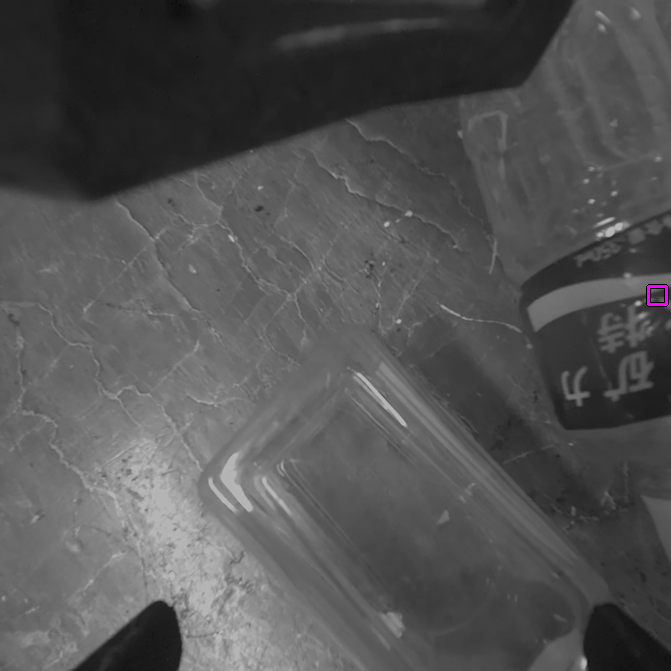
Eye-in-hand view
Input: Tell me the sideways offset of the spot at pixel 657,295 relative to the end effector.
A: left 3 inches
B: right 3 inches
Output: B
